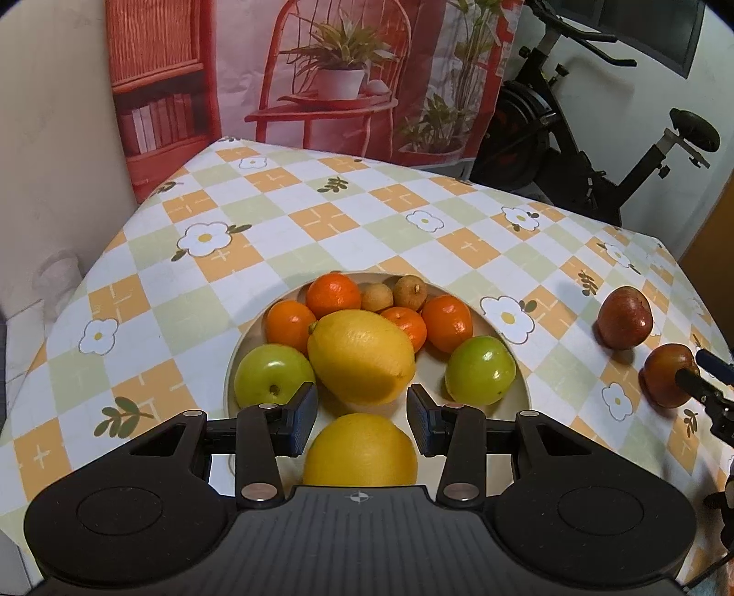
Find the distance between the longans at column 406, row 290 and the camera. Give it in cm. Leave out the unit.
Answer: 24.5
Going by depth from the camera, is the point at column 356, row 450 the nearer one relative to the point at column 567, row 188? Return a boolean.
Answer: true
Estimate depth: the point at column 547, row 278. Give it in cm. Leave out the unit.
Answer: 33.9
Hey, which is nearer the camera, the point at column 158, row 166 or the point at column 302, row 162?
Answer: point at column 302, row 162
Measure the point at column 356, row 450 to the longans at column 406, row 290, straight line. Give it in cm. Leave out the unit.
Answer: 13.7
How far are the point at column 158, row 166 and the point at column 567, row 188 from each other, in cm? Leave out the unit.
Answer: 131.3
